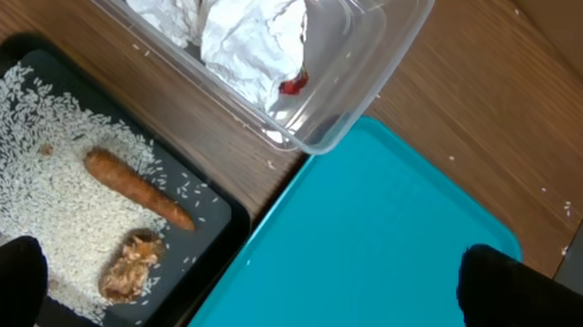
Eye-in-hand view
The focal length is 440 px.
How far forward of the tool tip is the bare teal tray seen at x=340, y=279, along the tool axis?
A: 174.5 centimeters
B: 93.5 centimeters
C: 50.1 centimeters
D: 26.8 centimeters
D
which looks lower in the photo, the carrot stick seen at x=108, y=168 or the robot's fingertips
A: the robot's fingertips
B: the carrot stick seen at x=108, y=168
A
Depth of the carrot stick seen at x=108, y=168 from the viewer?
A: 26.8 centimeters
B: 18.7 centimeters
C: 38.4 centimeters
C
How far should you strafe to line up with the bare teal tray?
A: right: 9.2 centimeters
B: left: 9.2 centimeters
A
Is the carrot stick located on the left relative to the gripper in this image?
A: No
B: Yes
B
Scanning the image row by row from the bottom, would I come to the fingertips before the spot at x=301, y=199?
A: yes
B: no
A
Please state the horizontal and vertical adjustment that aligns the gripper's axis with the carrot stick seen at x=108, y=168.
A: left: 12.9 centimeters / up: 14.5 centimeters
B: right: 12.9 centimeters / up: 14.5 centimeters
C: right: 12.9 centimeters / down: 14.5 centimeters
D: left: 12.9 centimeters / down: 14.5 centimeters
D
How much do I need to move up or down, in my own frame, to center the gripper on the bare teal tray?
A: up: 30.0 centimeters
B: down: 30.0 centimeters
B
